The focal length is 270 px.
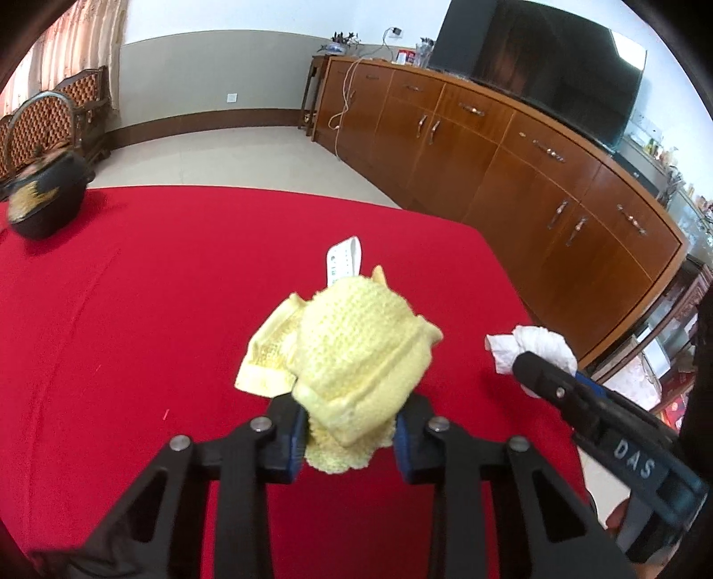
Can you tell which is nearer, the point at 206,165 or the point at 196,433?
the point at 196,433

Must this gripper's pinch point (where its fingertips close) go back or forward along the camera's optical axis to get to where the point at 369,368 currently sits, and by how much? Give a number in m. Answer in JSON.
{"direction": "back", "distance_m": 0.044}

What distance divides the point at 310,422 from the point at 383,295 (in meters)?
0.053

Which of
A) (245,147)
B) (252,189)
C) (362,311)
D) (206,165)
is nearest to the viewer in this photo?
(362,311)

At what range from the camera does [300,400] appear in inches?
3.46

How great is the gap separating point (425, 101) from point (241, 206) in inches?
48.26

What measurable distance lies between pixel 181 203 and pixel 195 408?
0.843 ft

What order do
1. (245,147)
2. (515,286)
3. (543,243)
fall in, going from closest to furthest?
(543,243), (515,286), (245,147)

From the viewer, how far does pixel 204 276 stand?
208 millimetres

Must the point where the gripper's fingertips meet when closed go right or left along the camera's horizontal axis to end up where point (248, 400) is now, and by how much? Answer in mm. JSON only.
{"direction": "left", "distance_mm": 61}

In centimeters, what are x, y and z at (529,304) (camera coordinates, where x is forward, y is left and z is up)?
(92.1, -72.4, -0.5)

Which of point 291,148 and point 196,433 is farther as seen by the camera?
point 291,148

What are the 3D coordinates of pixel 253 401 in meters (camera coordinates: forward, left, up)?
(0.152, 0.058, -0.060)

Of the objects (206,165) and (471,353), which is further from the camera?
(206,165)

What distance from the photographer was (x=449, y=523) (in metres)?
0.041

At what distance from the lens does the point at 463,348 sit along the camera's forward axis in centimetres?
21.6

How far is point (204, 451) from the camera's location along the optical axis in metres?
0.066

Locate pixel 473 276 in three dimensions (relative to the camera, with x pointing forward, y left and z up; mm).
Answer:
(293, -145, 31)

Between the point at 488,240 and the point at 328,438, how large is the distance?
1143mm

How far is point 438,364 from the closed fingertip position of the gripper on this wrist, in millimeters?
99

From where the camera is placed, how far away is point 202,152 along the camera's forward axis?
4.861 feet

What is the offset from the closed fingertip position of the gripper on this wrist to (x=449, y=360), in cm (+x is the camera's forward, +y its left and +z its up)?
(7.4, -8.1, -1.1)

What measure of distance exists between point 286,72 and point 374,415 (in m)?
2.706

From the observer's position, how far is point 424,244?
12.25 inches

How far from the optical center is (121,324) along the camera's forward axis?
158mm

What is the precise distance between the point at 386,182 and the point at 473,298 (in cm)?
135.9

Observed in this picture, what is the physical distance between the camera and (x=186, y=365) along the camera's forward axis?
156 millimetres
